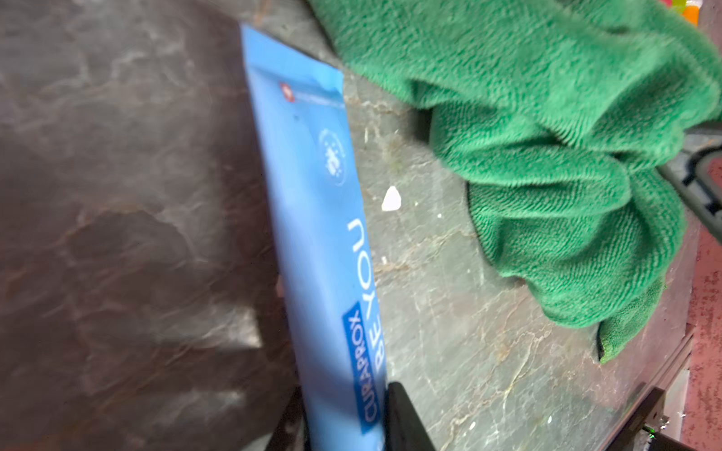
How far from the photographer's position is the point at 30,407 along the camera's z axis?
0.204ft

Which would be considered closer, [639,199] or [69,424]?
[69,424]

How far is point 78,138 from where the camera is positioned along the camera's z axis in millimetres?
62

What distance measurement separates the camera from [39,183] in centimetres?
5.9

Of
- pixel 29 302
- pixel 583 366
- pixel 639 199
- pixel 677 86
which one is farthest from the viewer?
pixel 583 366

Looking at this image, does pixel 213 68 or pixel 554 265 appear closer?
pixel 213 68

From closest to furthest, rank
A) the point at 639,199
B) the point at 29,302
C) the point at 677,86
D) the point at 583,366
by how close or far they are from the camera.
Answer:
the point at 29,302 → the point at 677,86 → the point at 639,199 → the point at 583,366

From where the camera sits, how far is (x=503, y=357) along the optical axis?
0.176 metres

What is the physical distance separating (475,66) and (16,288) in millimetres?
117

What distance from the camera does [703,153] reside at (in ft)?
0.373

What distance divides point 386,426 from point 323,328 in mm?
36

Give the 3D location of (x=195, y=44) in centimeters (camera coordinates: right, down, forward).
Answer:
(-4.0, -4.1, 7.3)

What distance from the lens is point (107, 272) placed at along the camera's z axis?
0.221 feet

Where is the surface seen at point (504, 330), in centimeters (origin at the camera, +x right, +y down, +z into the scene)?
(8.0, 5.5, 17.3)

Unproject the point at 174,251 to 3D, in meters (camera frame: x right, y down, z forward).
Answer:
(-0.047, 0.006, 0.075)

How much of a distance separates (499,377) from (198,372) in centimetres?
16.1

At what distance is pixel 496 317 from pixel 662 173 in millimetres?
90

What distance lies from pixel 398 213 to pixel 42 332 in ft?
0.335

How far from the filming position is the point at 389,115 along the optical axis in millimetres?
109

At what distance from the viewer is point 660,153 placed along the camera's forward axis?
4.19 inches

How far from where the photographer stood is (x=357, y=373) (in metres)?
0.074

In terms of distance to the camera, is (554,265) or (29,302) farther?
(554,265)

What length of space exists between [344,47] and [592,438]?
37.4 cm
